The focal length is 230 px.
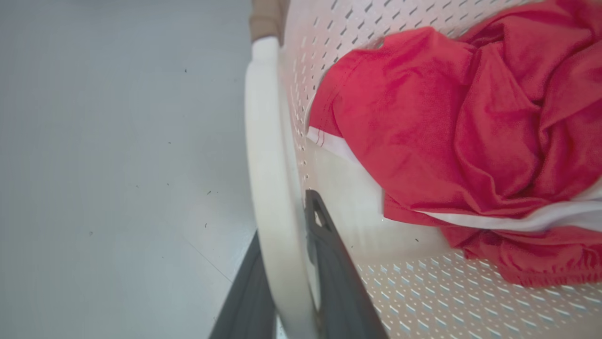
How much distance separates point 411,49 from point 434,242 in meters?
0.160

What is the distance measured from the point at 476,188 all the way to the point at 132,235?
0.310 m

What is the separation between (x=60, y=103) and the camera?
21.2 cm

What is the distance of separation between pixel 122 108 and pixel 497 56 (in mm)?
314

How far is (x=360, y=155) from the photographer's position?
191 millimetres

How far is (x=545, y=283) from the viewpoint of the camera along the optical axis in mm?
152

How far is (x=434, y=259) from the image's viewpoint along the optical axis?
19.8cm

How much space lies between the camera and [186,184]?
0.228m

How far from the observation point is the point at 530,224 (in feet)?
0.503

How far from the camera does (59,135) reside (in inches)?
8.43

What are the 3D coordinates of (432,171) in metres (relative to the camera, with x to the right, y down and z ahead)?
(0.105, -0.007, 0.182)

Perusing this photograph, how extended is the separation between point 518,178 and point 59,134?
39.8 cm

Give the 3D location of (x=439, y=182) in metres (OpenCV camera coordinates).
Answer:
(0.110, 0.003, 0.179)

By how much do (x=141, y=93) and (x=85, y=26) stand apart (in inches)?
3.32

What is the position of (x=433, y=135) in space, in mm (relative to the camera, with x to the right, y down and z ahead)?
(106, -35, 182)

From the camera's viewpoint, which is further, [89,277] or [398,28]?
[89,277]

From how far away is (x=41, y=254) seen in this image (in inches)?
8.69

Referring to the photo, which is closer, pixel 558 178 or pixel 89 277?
pixel 558 178

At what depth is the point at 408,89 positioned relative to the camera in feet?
0.594

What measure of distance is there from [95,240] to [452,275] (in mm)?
329

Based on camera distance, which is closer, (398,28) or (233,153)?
(398,28)
